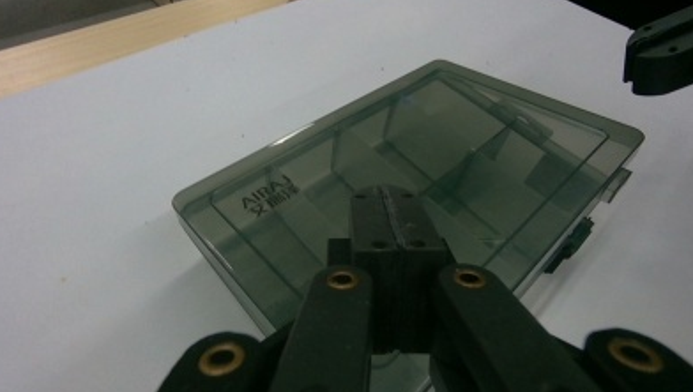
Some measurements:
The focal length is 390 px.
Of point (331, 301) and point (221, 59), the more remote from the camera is point (221, 59).
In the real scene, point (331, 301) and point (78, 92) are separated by 519 mm, point to point.
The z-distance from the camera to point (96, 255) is 284 mm.
